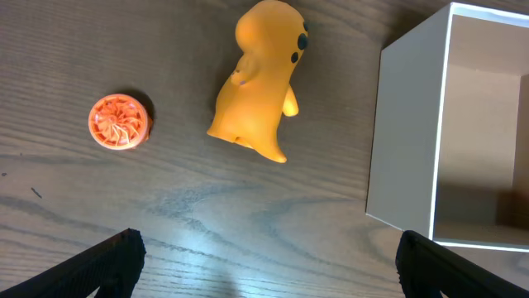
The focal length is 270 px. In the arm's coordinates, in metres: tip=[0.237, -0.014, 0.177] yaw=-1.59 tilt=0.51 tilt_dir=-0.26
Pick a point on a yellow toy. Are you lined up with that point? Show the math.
Yellow toy: pixel (256, 96)
Spot straight below the gripper: (241, 188)
Offset right in the image ≈ 0.007 m
Offset up in the image ≈ 0.082 m
Image right, in the arm's axes = (cos(yaw), sin(yaw)) = (cos(-1.59), sin(-1.59)) = (-0.019, -1.000)
Image up, in the arm's axes = (-sin(yaw), cos(yaw)) = (1.000, -0.019)
Move = offset right × image right + offset up × image up = 0.007 × (-0.019, -1.000) + 0.082 × (1.000, -0.019) = (0.082, -0.009) m
Goal = tip + move = (0.237, -0.014) + (0.082, -0.009) = (0.319, -0.023) m
Length of the move = √(0.082² + (-0.009)²) = 0.082 m
Lined up (within 0.02 m)? 0.082 ≥ 0.02, so no
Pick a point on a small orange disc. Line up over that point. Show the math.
Small orange disc: pixel (120, 121)
Spot straight below the gripper: (241, 188)
Offset right in the image ≈ -0.114 m
Offset up in the image ≈ 0.064 m
Image right, in the arm's axes = (cos(yaw), sin(yaw)) = (cos(-1.59), sin(-1.59)) = (-0.019, -1.000)
Image up, in the arm's axes = (-sin(yaw), cos(yaw)) = (1.000, -0.019)
Move = offset right × image right + offset up × image up = -0.114 × (-0.019, -1.000) + 0.064 × (1.000, -0.019) = (0.066, 0.113) m
Goal = tip + move = (0.237, -0.014) + (0.066, 0.113) = (0.303, 0.099) m
Length of the move = √(0.066² + 0.113²) = 0.131 m
Lined up before moving (within 0.02 m)? 0.131 ≥ 0.02, so no
